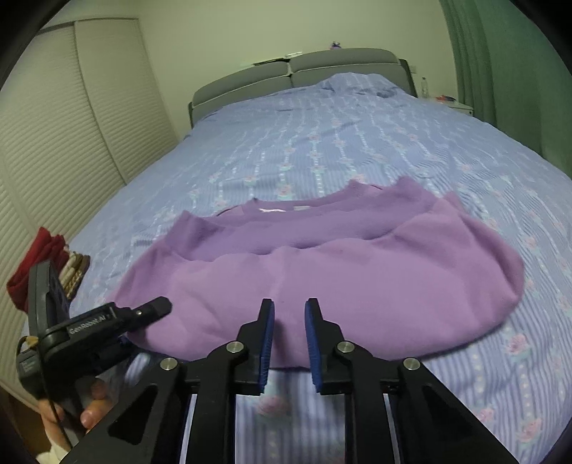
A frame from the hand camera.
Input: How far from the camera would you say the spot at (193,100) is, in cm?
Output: Looks like 150.9 cm.
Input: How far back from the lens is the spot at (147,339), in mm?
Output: It's about 152 mm away.
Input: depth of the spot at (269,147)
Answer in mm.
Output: I'd estimate 475 mm.
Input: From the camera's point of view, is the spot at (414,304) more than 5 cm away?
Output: yes
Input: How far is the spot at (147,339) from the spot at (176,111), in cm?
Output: I get 240.0 cm.
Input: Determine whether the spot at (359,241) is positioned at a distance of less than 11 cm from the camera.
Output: no
